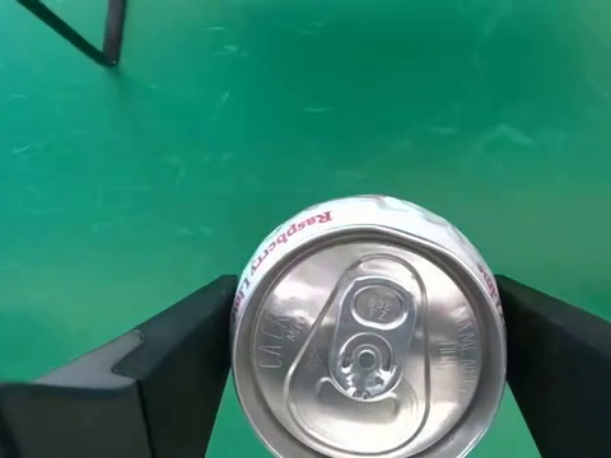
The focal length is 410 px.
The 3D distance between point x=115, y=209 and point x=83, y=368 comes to 9 in.
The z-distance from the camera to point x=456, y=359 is 3 in.
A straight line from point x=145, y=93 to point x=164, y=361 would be 10 in long.
